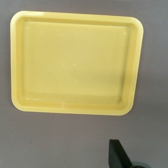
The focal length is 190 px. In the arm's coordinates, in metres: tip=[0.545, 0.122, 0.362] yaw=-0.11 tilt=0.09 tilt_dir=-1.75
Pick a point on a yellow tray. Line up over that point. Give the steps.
Yellow tray: at (77, 63)
Where the gripper would land: (63, 69)
Offset right in the picture ~ 0.037 m
Offset up in the picture ~ 0.018 m
Picture right, in the arm's axes = (cos(yaw), sin(yaw)) = (cos(-0.11), sin(-0.11)) = (0.994, -0.110)
Picture up, in the arm's axes = (-sin(yaw), cos(yaw)) = (0.110, 0.994)
Move = offset right * picture right + offset up * picture up = 0.037 * (0.994, -0.110) + 0.018 * (0.110, 0.994) = (0.039, 0.014) m
Goal = tip + move = (0.545, 0.122) + (0.039, 0.014) = (0.584, 0.136) m
Length of the move = sqrt(0.039**2 + 0.014**2) = 0.041 m
Lined up before the move (within 0.02 m)? 0.041 >= 0.02, so no
